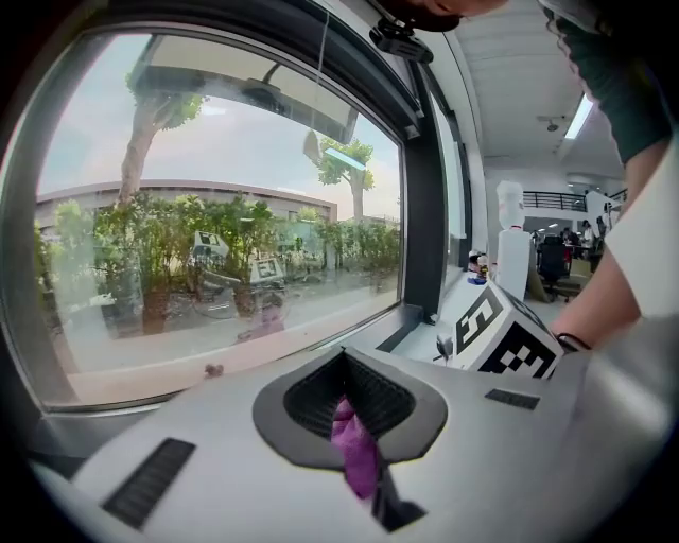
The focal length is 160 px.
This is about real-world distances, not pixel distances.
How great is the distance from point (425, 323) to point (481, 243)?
8.516ft

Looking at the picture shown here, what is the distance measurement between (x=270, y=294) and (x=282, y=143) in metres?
0.252

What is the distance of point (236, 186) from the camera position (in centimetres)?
18.4

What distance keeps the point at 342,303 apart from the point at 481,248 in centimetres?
285.0

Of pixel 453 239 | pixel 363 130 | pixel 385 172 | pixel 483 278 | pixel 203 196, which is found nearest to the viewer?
pixel 203 196

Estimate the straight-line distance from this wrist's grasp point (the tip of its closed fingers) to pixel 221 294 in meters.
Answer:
0.187

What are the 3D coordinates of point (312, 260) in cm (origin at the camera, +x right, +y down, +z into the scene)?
(-5.2, -1.9, 28.8)

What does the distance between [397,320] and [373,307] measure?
74 mm

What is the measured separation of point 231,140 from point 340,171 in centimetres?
21.5

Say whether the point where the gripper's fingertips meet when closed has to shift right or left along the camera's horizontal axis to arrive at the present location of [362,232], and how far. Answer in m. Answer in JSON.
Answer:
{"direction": "right", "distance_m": 0.043}

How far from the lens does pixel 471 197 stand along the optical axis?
6.839 ft

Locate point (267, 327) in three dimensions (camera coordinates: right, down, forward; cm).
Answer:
(-11.7, 9.0, 23.6)

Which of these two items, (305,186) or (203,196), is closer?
(203,196)

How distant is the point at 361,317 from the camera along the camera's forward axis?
400mm

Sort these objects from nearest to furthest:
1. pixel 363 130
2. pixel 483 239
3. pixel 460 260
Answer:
1. pixel 363 130
2. pixel 460 260
3. pixel 483 239

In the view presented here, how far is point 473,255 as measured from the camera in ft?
5.259

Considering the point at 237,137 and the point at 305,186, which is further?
the point at 305,186

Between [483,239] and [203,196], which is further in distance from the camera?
[483,239]

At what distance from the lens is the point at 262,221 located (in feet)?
0.716

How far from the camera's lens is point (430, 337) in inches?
15.53

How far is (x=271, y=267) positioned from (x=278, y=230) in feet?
0.195

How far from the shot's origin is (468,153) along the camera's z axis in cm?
196.2

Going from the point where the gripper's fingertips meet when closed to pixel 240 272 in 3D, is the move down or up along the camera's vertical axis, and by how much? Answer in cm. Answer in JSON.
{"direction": "up", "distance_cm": 5.2}

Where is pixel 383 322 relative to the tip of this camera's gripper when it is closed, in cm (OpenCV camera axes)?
(10.0, 7.9, 27.8)

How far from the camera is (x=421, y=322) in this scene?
18.97 inches

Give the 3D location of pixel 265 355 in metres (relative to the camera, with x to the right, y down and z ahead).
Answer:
(-0.123, 0.139, 0.230)

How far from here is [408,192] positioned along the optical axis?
47.9 centimetres
